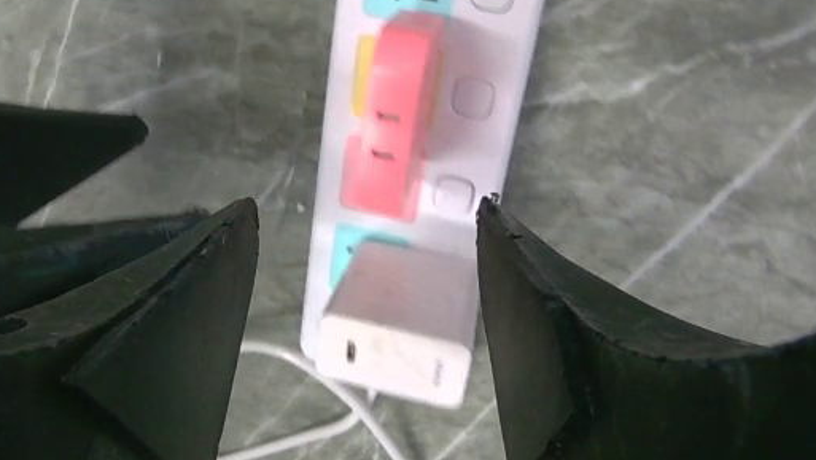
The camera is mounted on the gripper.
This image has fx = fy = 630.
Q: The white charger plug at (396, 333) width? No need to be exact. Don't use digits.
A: two inches
